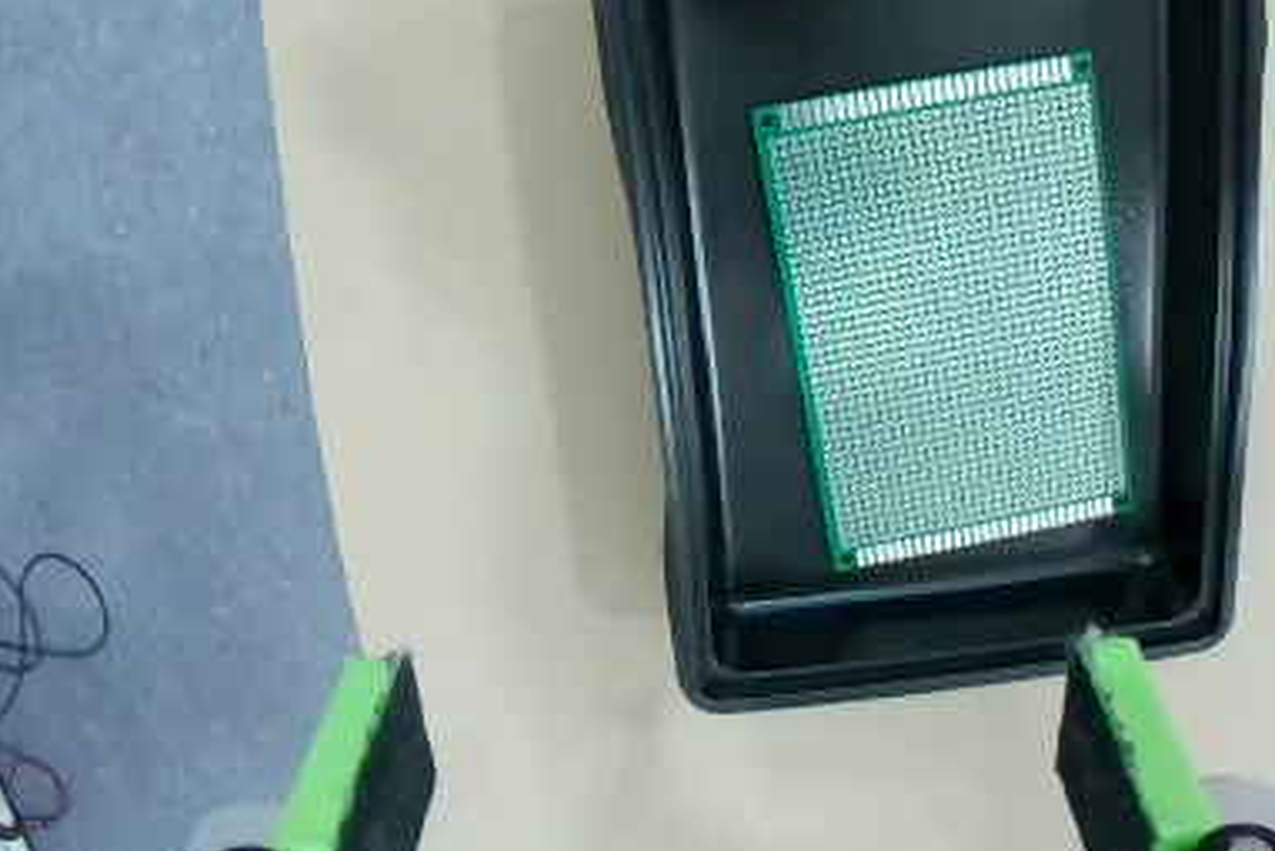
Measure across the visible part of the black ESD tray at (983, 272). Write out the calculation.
True size ≈ 13.3 cm
Opposite edges: (644, 302), (1252, 249)
Size in pixels = √((1252 − 644)² + (302 − 249)²) = 610 px
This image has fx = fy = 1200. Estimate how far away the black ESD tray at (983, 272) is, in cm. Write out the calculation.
Distance = focal length × true size ÷ size in pixels = 1200 × 13.3 ÷ 610 = 26.2 cm
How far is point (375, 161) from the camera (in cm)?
26.8
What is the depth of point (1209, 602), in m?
0.279
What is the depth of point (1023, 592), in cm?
30.0
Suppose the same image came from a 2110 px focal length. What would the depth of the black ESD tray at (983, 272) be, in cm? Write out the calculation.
Distance = focal length × true size ÷ size in pixels = 2110 × 13.3 ÷ 610 = 46.0 cm
